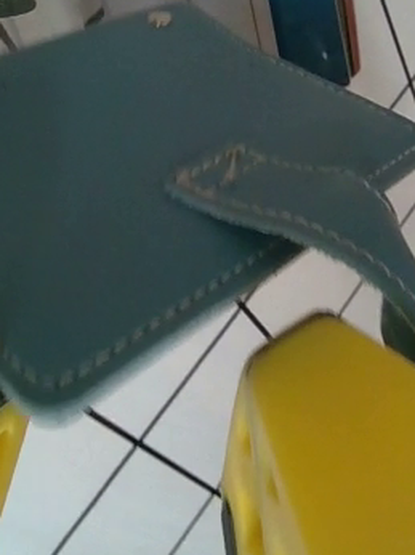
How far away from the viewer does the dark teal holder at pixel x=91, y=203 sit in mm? 99 mm
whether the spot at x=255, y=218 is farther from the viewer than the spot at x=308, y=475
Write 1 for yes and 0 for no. 1
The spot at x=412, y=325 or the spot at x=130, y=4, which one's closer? the spot at x=412, y=325
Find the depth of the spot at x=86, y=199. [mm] 99 mm
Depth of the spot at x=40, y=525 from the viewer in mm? 360 mm
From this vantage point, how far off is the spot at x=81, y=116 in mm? 112 mm
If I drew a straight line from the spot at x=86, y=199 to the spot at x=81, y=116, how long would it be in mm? 22 mm
